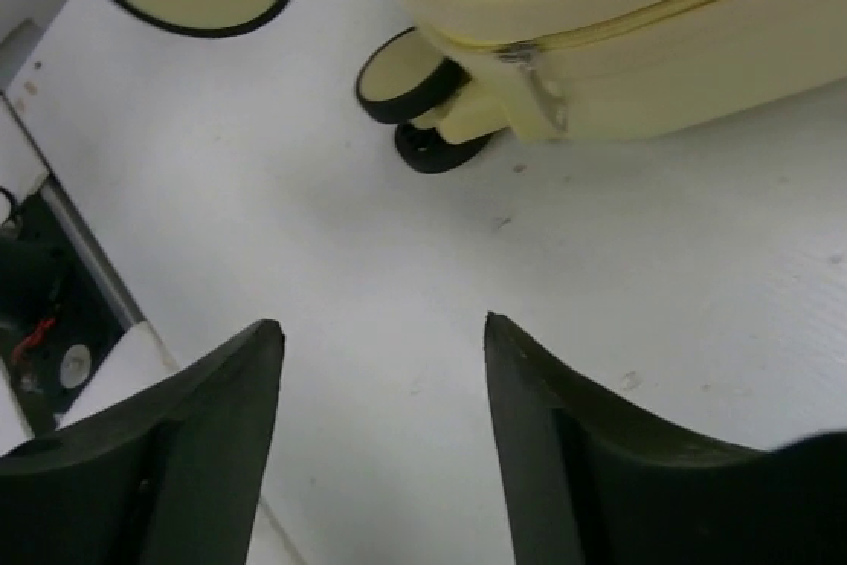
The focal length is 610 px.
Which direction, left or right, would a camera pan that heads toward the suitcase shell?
right
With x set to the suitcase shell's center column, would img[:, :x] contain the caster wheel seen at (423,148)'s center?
yes
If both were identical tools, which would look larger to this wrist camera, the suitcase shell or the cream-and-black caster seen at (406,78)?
the suitcase shell
